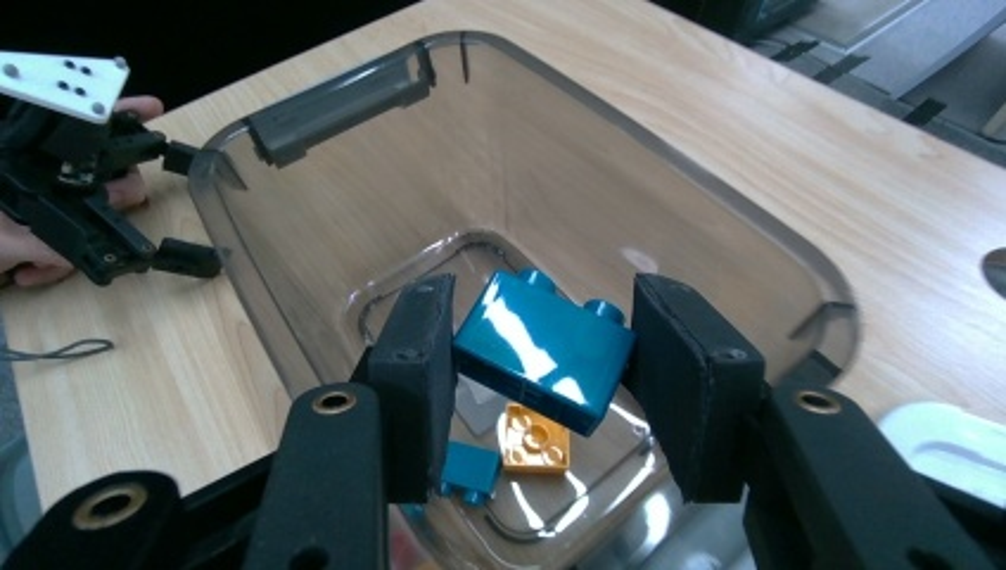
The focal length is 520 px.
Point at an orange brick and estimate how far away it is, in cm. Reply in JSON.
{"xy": [532, 438], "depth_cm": 25.8}
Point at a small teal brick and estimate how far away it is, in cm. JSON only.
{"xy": [470, 469], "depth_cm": 24.2}
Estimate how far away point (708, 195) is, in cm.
18.8
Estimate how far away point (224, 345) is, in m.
0.317
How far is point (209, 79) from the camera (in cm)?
69.2
